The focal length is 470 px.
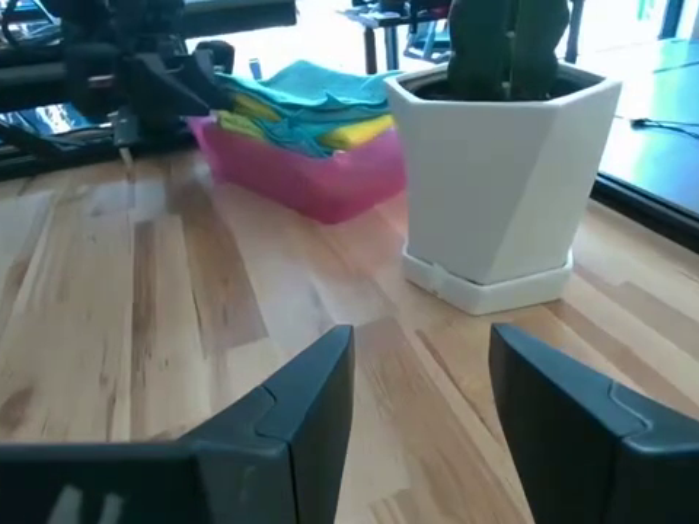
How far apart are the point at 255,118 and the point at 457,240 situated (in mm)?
274

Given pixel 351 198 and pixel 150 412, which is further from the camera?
pixel 351 198

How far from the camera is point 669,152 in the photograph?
8.550 ft

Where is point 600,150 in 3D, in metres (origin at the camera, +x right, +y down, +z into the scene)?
(0.151, -0.067, 0.274)

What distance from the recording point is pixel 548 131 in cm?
24.0

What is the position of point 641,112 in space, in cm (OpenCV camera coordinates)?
(200.5, -102.6, 309.4)

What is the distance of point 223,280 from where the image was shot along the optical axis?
0.383 meters

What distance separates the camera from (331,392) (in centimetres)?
7.6

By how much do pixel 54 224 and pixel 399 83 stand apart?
0.390 meters

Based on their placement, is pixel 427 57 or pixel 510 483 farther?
pixel 427 57

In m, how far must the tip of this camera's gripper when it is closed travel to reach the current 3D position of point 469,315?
0.218

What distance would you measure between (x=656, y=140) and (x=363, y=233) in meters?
3.076

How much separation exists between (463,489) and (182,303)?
0.242 meters

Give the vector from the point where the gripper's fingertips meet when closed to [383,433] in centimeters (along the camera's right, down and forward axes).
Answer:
(0.0, 7.1, 13.8)

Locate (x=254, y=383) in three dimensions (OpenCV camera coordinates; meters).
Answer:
(-0.056, 0.073, 0.286)

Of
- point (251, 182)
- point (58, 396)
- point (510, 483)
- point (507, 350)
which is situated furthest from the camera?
point (251, 182)

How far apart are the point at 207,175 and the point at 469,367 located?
0.415 m

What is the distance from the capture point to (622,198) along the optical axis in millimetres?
402

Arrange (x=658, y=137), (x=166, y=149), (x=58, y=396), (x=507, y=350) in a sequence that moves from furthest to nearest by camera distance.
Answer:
(x=658, y=137)
(x=166, y=149)
(x=58, y=396)
(x=507, y=350)

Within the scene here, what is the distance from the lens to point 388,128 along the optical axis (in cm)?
47.2

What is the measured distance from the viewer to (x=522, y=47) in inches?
10.04

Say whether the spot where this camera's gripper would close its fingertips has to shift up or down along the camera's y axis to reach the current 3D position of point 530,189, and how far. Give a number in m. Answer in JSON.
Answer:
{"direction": "up", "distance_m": 0.060}

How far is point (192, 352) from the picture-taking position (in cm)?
31.4

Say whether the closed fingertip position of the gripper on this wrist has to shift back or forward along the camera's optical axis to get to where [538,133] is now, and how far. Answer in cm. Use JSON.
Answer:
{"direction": "forward", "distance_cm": 13.2}

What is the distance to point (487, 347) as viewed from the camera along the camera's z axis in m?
0.289

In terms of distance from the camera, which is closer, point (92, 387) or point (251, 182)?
point (92, 387)

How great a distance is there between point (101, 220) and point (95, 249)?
6.6 cm
